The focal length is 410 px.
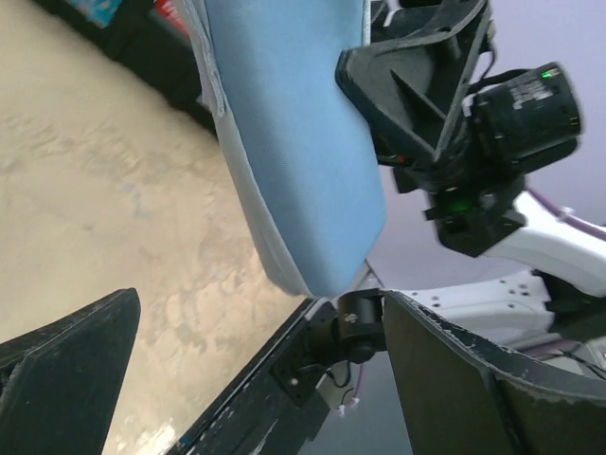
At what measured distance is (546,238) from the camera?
0.390 metres

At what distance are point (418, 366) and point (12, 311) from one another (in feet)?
1.333

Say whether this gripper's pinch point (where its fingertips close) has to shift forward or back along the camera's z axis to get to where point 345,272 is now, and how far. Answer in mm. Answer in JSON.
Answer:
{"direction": "forward", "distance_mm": 58}

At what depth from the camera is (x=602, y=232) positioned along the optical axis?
1.419 ft

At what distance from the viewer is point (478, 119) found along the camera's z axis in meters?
0.299

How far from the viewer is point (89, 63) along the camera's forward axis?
1.931 ft

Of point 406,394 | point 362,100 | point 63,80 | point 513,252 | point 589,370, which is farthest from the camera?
point 589,370

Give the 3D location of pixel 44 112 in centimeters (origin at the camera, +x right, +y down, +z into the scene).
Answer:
(-32.7, -14.5, 49.4)

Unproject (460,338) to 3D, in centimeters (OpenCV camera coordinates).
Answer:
(3.7, 2.6, 9.7)

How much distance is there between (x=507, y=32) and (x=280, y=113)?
63.0 centimetres

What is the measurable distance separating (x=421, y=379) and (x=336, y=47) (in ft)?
0.445

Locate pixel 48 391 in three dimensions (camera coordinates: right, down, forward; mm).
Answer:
(-56, 36, 85)

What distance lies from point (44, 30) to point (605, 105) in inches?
32.02

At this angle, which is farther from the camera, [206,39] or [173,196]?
[173,196]

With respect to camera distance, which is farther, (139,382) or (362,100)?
(139,382)

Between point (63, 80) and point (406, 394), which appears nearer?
point (406, 394)

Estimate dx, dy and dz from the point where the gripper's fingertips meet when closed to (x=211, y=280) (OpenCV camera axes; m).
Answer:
(-0.114, 0.049, 0.422)

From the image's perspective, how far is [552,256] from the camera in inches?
16.04

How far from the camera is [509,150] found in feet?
0.979

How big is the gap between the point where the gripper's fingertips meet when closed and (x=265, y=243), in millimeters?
47

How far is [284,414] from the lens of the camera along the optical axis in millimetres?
547

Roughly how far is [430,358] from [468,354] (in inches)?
0.66

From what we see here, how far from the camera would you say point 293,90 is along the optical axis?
0.158 meters

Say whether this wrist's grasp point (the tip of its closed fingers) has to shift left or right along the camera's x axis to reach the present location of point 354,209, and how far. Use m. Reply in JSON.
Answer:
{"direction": "right", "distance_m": 0.041}

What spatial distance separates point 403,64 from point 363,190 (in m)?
0.067

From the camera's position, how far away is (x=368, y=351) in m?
0.547

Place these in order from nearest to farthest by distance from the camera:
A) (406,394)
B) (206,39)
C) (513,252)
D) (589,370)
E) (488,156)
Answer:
(406,394)
(206,39)
(488,156)
(513,252)
(589,370)
